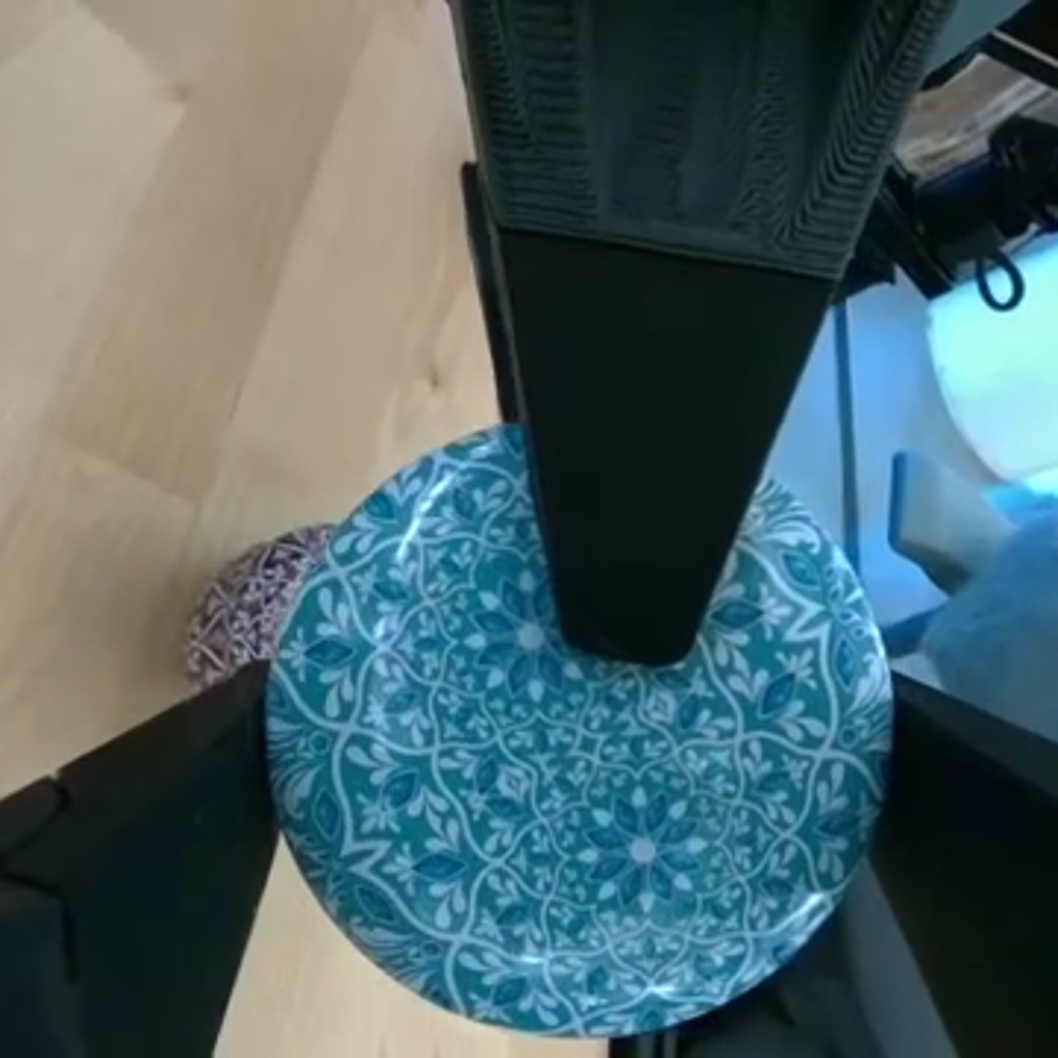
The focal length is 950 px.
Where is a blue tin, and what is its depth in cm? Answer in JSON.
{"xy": [586, 768], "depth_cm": 8.9}
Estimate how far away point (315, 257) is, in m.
0.322
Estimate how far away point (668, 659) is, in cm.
8.7
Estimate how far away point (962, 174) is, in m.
0.695
